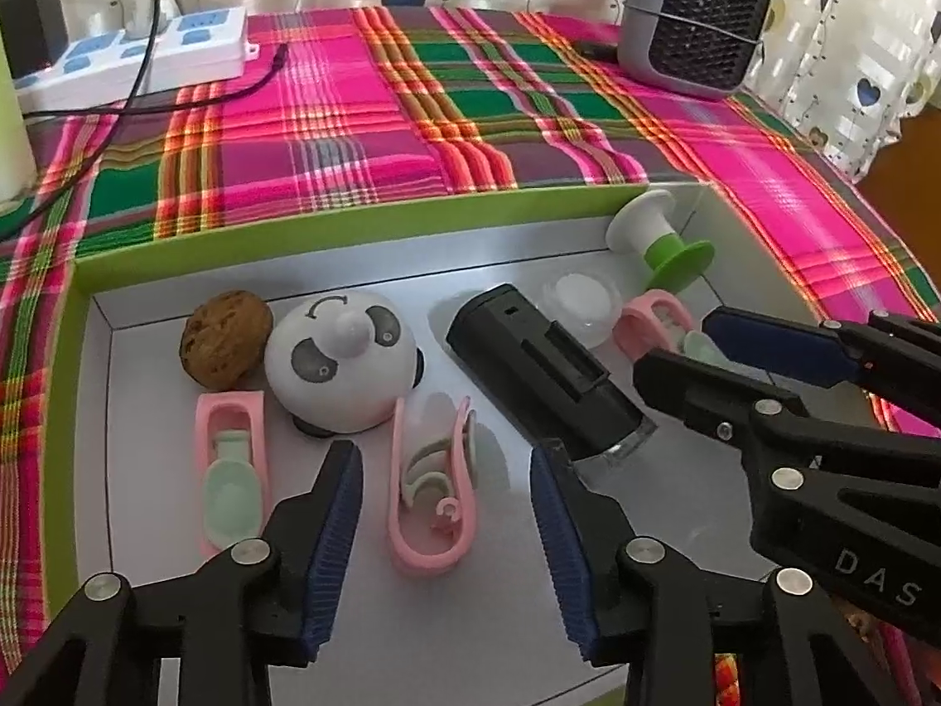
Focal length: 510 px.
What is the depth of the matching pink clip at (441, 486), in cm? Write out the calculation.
Physical size: about 2.0 cm
Opposite edges: (391, 487), (473, 486)
Apparent size = sqrt((473 - 391)^2 + (487 - 486)^2) = 82 px
Distance = focal length * physical size / apparent size = 510 * 2.0 / 82 = 12.4 cm
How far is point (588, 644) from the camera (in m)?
0.066
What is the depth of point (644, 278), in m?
0.190
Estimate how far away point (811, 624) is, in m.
0.052
